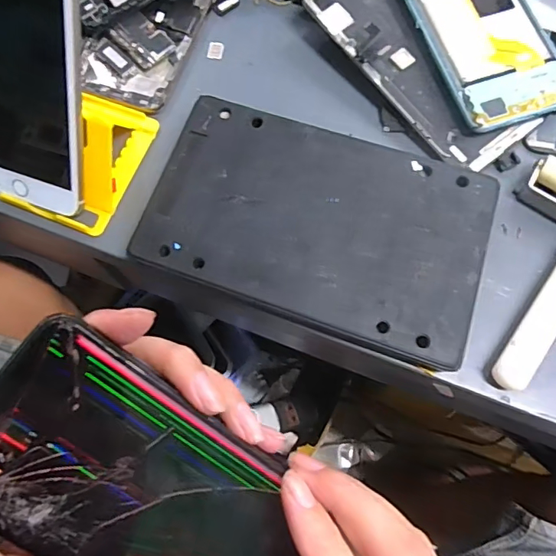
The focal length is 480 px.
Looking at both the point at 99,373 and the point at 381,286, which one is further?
the point at 381,286

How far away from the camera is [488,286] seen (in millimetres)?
268

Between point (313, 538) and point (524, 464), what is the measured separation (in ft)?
1.80

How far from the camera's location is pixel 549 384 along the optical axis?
0.26 meters

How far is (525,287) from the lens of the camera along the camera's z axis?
0.27 metres

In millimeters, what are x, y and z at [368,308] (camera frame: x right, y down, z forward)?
(45, 14, 249)

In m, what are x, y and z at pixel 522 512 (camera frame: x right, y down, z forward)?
(0.229, 0.219, 0.494)

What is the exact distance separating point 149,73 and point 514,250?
0.24 metres

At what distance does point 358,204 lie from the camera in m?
0.26

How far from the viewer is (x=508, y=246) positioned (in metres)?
0.27

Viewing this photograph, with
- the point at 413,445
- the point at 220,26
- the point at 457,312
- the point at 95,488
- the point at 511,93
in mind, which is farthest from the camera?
the point at 413,445

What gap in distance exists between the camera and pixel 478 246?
0.847 ft

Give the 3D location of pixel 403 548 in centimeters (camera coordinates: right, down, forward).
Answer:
(4.5, 9.8, 19.0)

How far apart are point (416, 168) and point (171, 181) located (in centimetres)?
13.7

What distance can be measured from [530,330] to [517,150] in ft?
0.35

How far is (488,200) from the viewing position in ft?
0.87

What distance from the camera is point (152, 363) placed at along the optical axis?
0.654 ft

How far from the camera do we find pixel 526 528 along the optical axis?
48.5 cm

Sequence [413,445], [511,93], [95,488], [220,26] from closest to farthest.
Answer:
[95,488] < [511,93] < [220,26] < [413,445]

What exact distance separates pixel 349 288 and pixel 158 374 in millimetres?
106

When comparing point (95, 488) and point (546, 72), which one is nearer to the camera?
point (95, 488)

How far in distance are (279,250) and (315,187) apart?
43 millimetres
